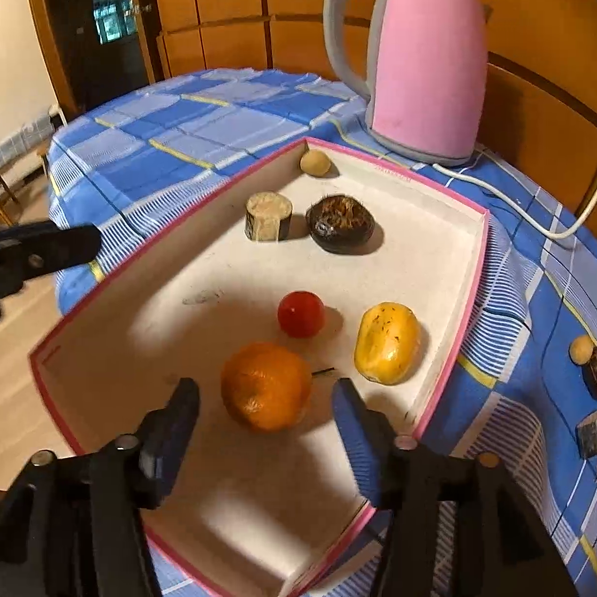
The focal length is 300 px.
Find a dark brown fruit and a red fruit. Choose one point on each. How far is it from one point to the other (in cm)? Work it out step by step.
Dark brown fruit: at (339, 223), depth: about 19.2 cm
Red fruit: at (300, 315), depth: about 15.6 cm
Gap in the image plane: about 6.7 cm
Depth gap = 19.2 - 15.6 = 3.6 cm
Total distance = sqrt(gap in the image plane^2 + depth gap^2) = sqrt(6.7^2 + 3.6^2) = 7.6 cm
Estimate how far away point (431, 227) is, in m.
0.218
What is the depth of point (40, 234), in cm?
9.0
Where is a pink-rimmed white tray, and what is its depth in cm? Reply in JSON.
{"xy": [452, 347], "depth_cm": 13.3}
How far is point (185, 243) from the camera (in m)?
0.211
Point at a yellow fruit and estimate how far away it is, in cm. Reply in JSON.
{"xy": [388, 344], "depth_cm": 13.8}
